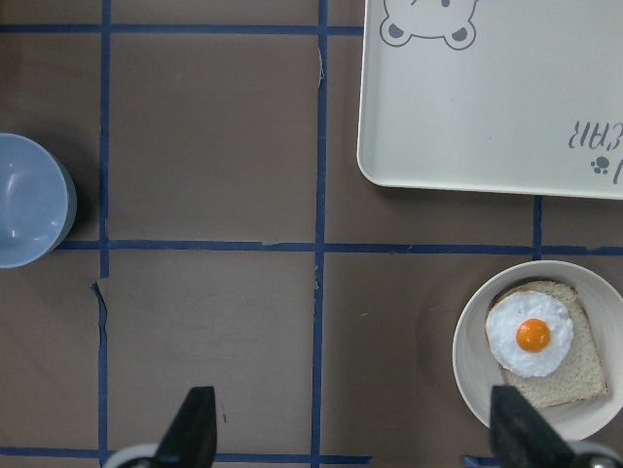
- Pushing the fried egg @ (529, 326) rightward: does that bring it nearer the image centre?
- no
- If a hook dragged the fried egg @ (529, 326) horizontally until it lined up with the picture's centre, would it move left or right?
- left
